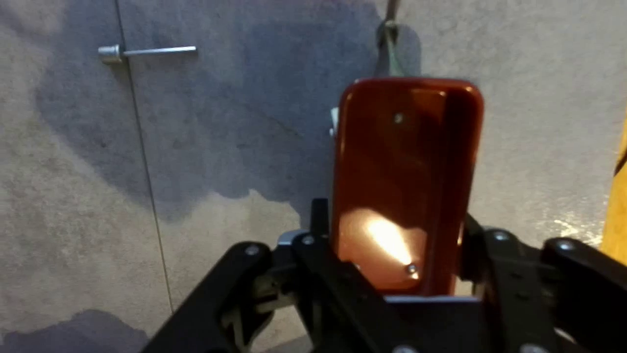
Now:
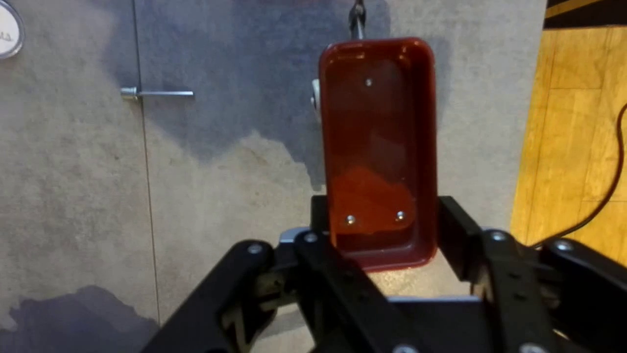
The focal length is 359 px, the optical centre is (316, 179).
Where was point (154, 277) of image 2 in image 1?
[167, 292]
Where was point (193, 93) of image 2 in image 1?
[195, 48]
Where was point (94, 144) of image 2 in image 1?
[71, 128]
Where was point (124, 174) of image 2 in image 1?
[115, 166]
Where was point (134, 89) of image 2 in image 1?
[116, 48]
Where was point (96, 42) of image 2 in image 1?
out of view
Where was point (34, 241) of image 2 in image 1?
[10, 260]
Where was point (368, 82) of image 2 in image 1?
moved
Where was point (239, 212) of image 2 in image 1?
[269, 203]
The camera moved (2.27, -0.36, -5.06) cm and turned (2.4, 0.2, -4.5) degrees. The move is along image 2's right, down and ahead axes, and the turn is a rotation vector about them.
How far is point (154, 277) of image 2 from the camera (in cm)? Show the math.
In image 1: (167, 292)
Lens distortion: small
Corrected for the turn = (167, 292) rotated by (-2.4, -0.2, 4.5) degrees = (154, 297)
Parallax in y = 297 − 277 = 20 px
Pixels from centre = 297 − 179 = 118 px
Depth = (focal length × move down − pixels from centre × move ahead) ÷ parallax = (359 × (-0.36) − 118 × (-5.06)) ÷ 20 = (-129.24 − (-597.08)) ÷ 20 = 467.84 ÷ 20 = 23.4 cm
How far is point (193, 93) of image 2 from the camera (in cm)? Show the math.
In image 1: (195, 48)
Lens distortion: small
Corrected for the turn = (195, 48) rotated by (-2.4, -0.2, 4.5) degrees = (205, 56)
Parallax in y = 56 − 93 = -37 px
Pixels from centre = 56 − 179 = -123 px
Depth = (focal length × move down − pixels from centre × move ahead) ÷ parallax = (359 × (-0.36) − (-123) × (-5.06)) ÷ (-37) = (-129.24 − 622.38) ÷ (-37) = -751.62 ÷ (-37) = 20.3 cm
